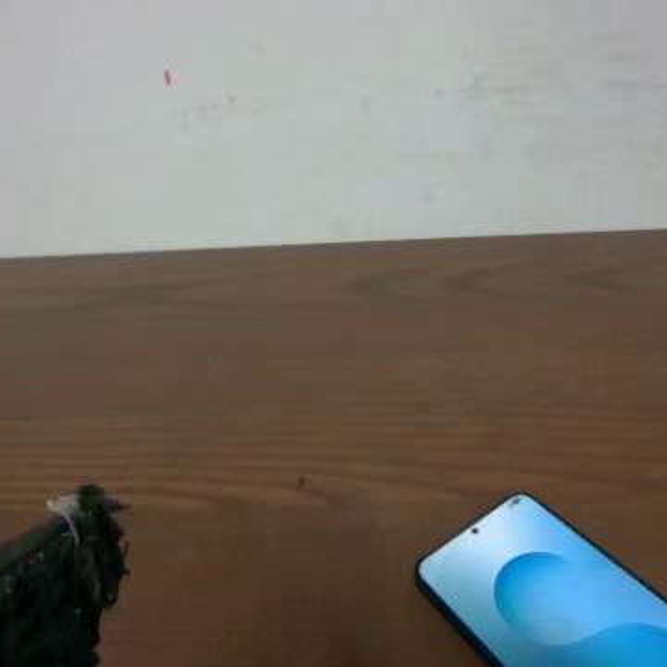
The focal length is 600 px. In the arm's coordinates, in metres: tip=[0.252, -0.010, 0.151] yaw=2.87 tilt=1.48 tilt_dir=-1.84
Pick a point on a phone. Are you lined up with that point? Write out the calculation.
Phone: pixel (541, 601)
Spot straight below the gripper: below the picture
Offset right in the picture ≈ 0.052 m
Offset up in the picture ≈ 0.094 m
Picture right, in the arm's axes = (cos(yaw), sin(yaw)) = (cos(2.87), sin(2.87)) = (-0.963, 0.268)
Picture up, in the arm's axes = (-sin(yaw), cos(yaw)) = (-0.268, -0.963)
Move = offset right × picture right + offset up × picture up = 0.052 × (-0.963, 0.268) + 0.094 × (-0.268, -0.963) = (-0.075, -0.077) m
New position = tip + move = (0.252, -0.010) + (-0.075, -0.077) = (0.177, -0.087) m
Length of the move = √((-0.075)² + (-0.077)²) = 0.107 m
Lined up (within 0.02 m)? 0.107 ≥ 0.02, so no
